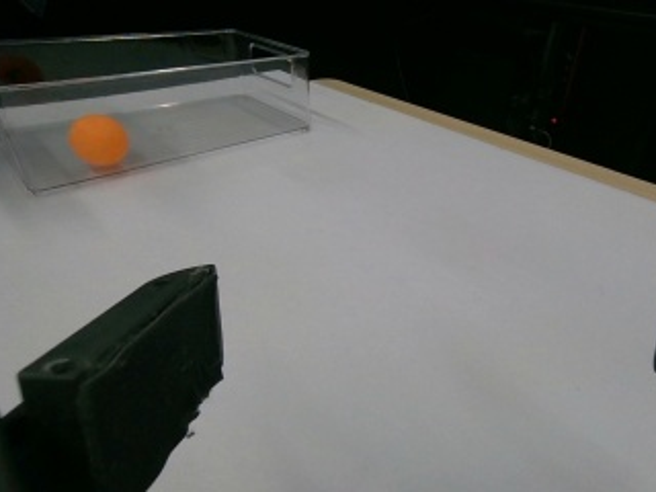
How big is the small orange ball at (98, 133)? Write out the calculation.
Physical span ≈ 4.0 cm
Edges: (98, 115), (98, 167)
Span in pixels = 167 - 115 = 52 px
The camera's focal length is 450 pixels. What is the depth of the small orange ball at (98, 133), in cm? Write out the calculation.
Distance from the camera = focal length · physical span / span in pixels = 450 · 4.0 / 52 = 34.6 cm
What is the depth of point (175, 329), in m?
0.073
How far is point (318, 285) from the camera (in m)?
0.263
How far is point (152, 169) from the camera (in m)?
0.379
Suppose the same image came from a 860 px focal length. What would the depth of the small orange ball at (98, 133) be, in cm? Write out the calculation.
Distance from the camera = focal length · physical span / span in pixels = 860 · 4.0 / 52 = 66.2 cm
